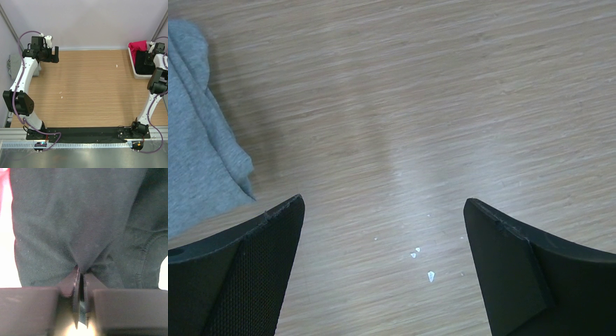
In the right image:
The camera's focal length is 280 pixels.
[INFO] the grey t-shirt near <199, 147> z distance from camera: 0.271 metres
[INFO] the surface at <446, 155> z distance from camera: 0.383 metres
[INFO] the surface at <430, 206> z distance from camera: 0.387 metres
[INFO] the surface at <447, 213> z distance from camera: 0.390 metres
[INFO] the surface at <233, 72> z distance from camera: 0.352 metres
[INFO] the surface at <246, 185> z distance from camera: 0.314 metres
